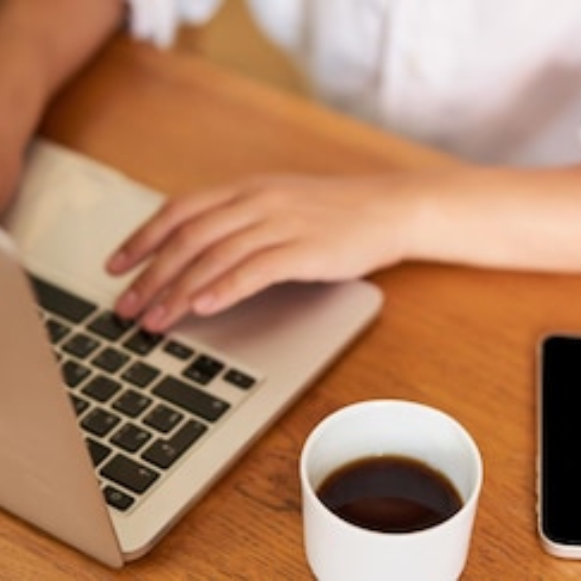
How far is the laptop keyboard seen at (135, 390) located from pixel (517, 108)? About 45.9 centimeters.
depth of the laptop keyboard About 110.1 centimeters.
Please tell me the depth of pixel (175, 476) as seen from the camera. About 106.2 centimeters.
For pixel (517, 108) and pixel (503, 493), whose distance to the camera is larger? Pixel (517, 108).
Need depth of pixel (276, 156) from the camera. About 127.8 centimeters.
Let me check the distance from pixel (276, 156) to pixel (175, 476). About 27.7 centimeters.
